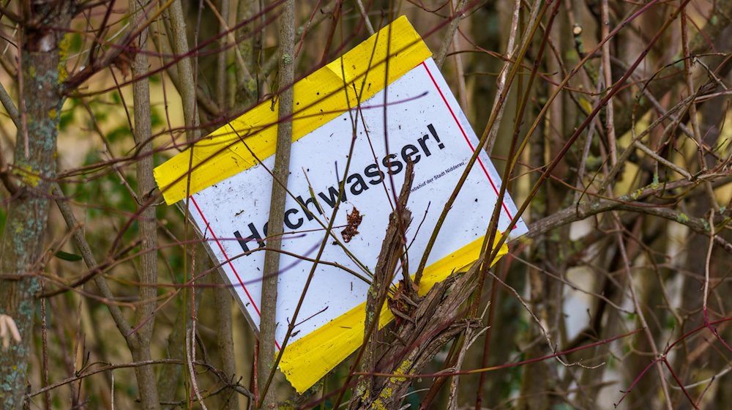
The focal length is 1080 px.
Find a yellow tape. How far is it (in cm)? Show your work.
Location: (306, 115)
Edges: (161, 189), (420, 38)
Apparent size = √((420 - 161)² + (189 - 38)²) = 300 px
Real size ≈ 31.0 cm
Distance from the camera = focal length × real size / apparent size = 1080 × 31.0 / 300 = 111.6 cm
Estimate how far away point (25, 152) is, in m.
0.922
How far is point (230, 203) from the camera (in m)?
1.112
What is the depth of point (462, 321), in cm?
109.0
